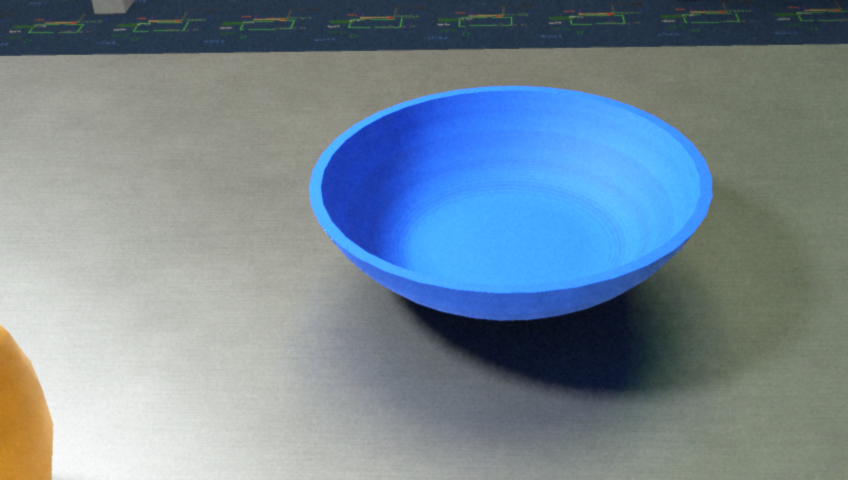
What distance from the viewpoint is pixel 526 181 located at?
318 mm

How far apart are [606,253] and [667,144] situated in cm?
3.5

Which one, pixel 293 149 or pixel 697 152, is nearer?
pixel 697 152

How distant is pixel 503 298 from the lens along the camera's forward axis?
24.1cm

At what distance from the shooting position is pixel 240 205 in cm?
32.5

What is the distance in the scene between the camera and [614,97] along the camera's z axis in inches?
14.68

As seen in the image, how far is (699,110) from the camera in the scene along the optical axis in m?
0.36

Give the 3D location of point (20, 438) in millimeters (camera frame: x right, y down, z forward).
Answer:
(-70, 34, 187)

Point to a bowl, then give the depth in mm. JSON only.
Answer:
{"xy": [510, 199], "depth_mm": 313}

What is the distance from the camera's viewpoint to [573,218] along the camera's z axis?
0.996 ft

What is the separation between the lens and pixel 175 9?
2139 millimetres

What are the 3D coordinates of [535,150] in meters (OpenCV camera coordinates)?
(0.033, -0.026, 0.320)

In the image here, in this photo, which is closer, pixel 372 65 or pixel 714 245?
pixel 714 245

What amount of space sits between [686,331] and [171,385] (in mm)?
126

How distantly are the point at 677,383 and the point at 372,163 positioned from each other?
10.7 cm

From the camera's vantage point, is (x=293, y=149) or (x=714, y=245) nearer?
(x=714, y=245)

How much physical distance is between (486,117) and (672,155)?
59mm

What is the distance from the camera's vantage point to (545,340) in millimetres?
266
